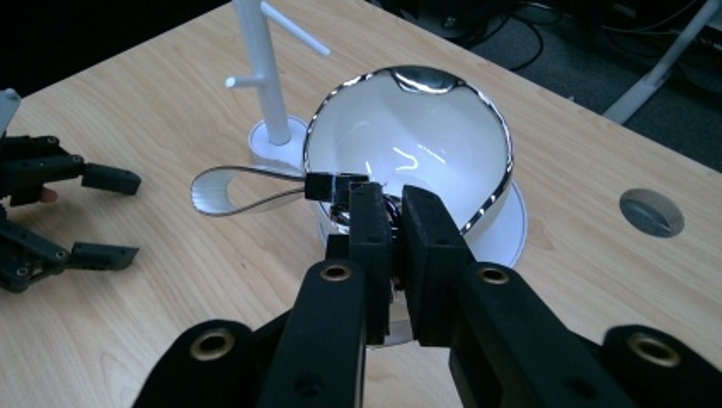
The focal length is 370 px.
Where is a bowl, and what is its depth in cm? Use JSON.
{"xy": [407, 128], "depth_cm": 28.6}
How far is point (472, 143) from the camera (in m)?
0.26
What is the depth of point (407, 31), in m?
0.47
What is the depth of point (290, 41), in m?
0.46
